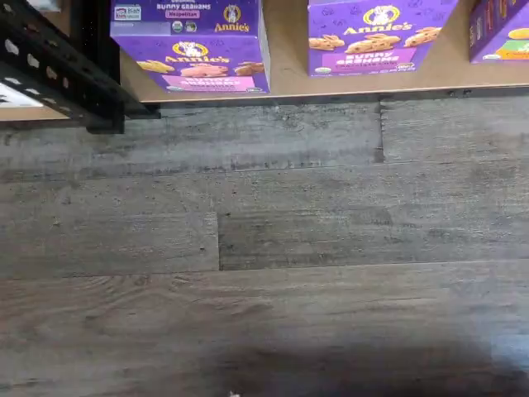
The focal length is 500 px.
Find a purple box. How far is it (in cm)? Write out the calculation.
Location: (357, 36)
Edge pixels: (309, 38), (436, 38)
Size in the image = 436 - 309 = 127 px
Real size ≈ 13.7 cm
Distance from the camera = focal length × real size / size in the image = 500 × 13.7 / 127 = 53.9 cm
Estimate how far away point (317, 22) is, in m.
0.488
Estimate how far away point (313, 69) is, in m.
0.623
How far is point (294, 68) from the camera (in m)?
0.654
